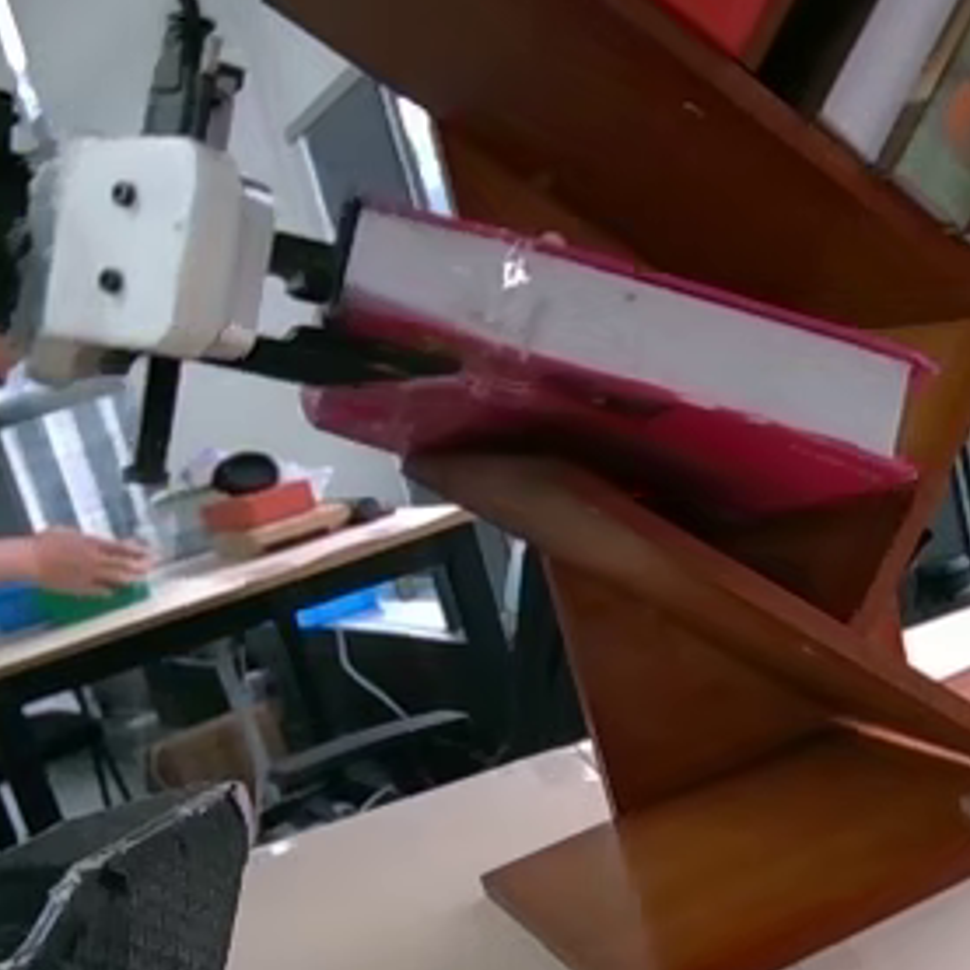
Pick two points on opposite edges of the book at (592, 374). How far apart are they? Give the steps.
Actual span ≈ 15.8 cm
Opposite edges: (331, 316), (895, 441)
Span in pixels = √((895 − 331)² + (441 − 316)²) = 578 px
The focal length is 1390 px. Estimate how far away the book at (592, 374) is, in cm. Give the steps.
Depth = focal length × actual span ÷ span in pixels = 1390 × 15.8 ÷ 578 = 38.0 cm
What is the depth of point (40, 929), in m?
0.071
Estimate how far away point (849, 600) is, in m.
0.452
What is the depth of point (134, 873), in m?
0.080
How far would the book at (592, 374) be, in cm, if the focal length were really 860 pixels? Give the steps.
Depth = focal length × actual span ÷ span in pixels = 860 × 15.8 ÷ 578 = 23.5 cm
